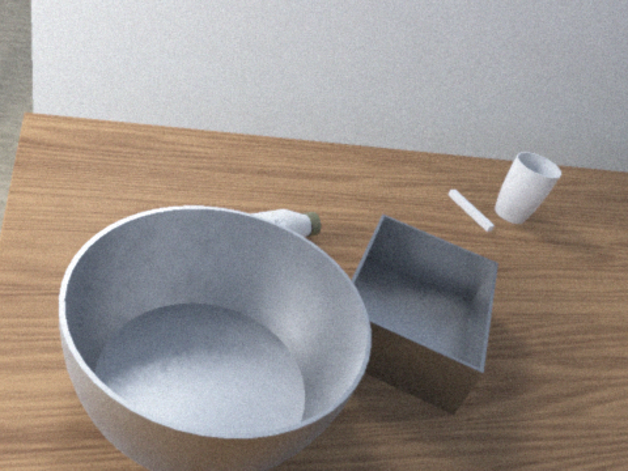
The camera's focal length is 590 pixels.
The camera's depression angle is 36°.
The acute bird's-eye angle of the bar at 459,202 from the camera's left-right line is 60°.
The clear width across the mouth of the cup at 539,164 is 2.5 inches.
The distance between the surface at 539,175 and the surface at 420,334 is 13.5 inches.
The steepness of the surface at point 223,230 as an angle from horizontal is 85°.
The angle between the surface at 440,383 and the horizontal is 90°.
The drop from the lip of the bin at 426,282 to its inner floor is 2.5 inches.
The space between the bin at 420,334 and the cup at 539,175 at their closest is 8.8 inches.
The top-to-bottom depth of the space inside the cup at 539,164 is 3.5 inches.
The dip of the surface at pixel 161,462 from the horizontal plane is 75°.
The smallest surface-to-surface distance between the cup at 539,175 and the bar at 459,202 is 1.7 inches.
